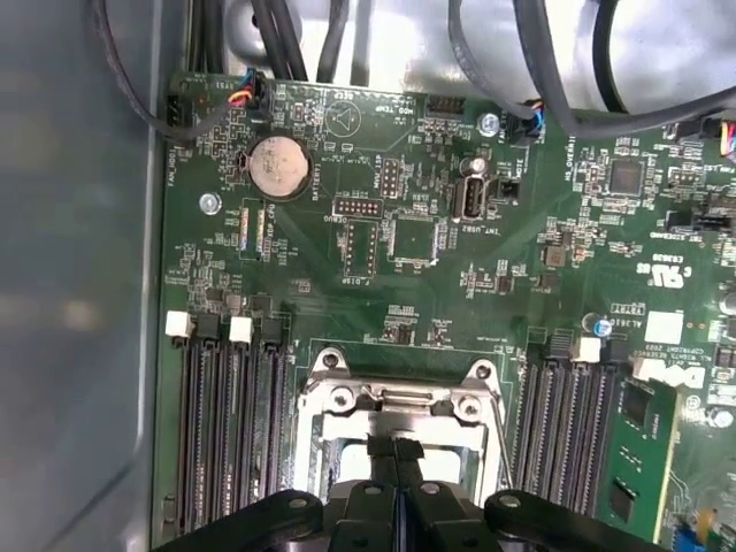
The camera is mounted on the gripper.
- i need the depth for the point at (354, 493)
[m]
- From the viewpoint of this photo, the point at (354, 493) is 0.110 m away.
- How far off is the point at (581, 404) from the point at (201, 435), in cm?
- The vector from the point at (201, 435) to the point at (581, 404) has a length of 14.2 cm.
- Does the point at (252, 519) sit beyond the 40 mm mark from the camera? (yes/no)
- yes
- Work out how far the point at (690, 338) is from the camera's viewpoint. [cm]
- From the lens, the point at (690, 338) is about 17.1 cm away.
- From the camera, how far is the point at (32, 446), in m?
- From the viewpoint of this photo, the point at (32, 446) is 0.107 m away.
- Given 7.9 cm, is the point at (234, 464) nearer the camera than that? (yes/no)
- no
